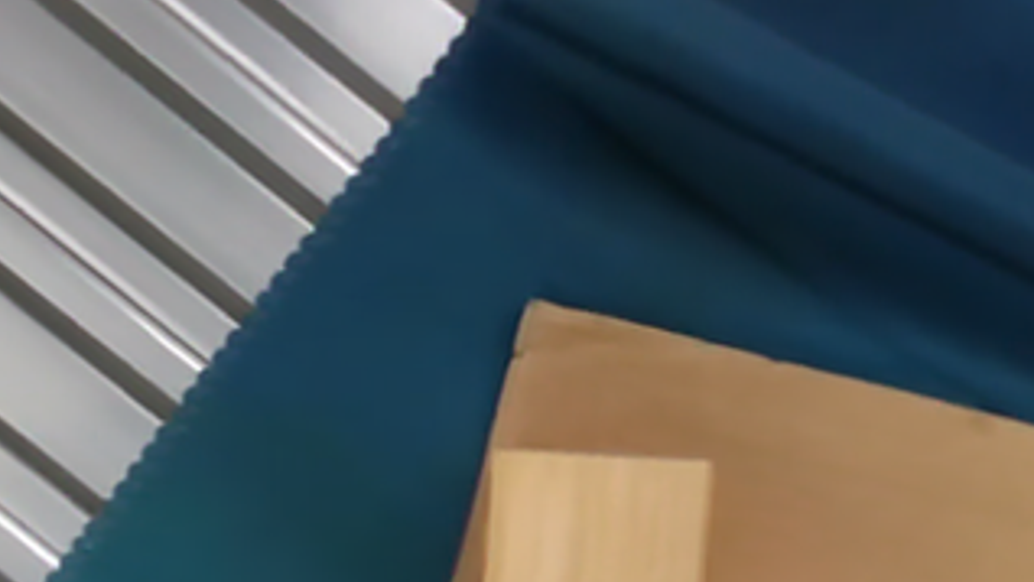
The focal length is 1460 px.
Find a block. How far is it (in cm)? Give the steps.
Location: (599, 518)
Edges: (487, 558), (704, 571)
Apparent span = √((704 - 487)² + (571 - 558)²) = 217 px
Physical span ≈ 6.0 cm
Depth = focal length × physical span / apparent span = 1460 × 6.0 / 217 = 40.4 cm
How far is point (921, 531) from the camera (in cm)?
45.4
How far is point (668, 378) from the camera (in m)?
0.456
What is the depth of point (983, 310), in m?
0.447
